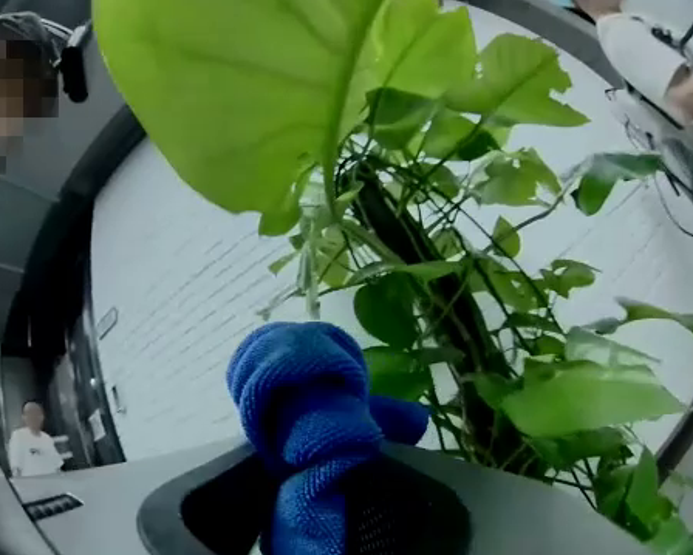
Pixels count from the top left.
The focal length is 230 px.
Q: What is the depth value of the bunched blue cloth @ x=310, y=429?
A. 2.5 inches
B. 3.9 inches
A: A
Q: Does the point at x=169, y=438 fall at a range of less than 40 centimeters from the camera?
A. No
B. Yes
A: A
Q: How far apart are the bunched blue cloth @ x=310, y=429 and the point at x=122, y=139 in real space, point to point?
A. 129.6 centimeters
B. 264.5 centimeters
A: B
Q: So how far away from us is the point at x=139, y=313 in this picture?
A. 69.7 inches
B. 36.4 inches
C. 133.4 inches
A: B
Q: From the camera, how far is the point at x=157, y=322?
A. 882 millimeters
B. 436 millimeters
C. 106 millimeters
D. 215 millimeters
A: A
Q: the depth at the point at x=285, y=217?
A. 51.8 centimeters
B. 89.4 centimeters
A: A
